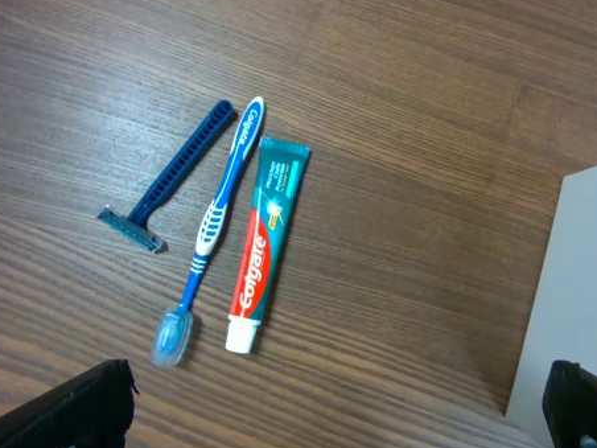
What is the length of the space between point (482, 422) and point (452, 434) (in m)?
0.024

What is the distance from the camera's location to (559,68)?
0.314 meters

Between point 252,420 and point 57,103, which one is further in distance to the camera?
point 57,103

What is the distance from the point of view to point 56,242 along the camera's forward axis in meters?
0.299

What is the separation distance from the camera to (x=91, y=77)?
31.0 centimetres

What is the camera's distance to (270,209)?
28.7cm

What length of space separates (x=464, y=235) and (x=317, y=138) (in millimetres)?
127

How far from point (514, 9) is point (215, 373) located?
0.348 meters

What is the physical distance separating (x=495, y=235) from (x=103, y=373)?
0.281 m

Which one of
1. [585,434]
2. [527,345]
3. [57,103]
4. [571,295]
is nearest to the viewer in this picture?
[585,434]

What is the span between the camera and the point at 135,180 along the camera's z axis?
0.995 ft

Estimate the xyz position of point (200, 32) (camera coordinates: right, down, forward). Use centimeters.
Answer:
(-6.9, -13.6, 31.4)

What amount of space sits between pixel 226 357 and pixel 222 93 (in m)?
0.183

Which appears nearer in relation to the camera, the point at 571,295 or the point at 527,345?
the point at 571,295

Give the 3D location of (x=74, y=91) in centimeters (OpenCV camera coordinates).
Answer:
(-15.2, -9.0, 30.9)

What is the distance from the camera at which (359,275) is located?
29.7 centimetres

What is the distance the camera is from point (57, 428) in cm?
7.5

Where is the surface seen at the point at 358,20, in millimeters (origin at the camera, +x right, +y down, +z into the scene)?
(45, -151, 316)

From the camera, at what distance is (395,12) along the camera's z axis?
31.7 centimetres

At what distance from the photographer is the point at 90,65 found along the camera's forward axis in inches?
12.25

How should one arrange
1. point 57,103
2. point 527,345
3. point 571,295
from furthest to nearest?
point 57,103 > point 527,345 > point 571,295

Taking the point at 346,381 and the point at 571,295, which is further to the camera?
the point at 346,381

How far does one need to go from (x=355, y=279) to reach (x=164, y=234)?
0.134m
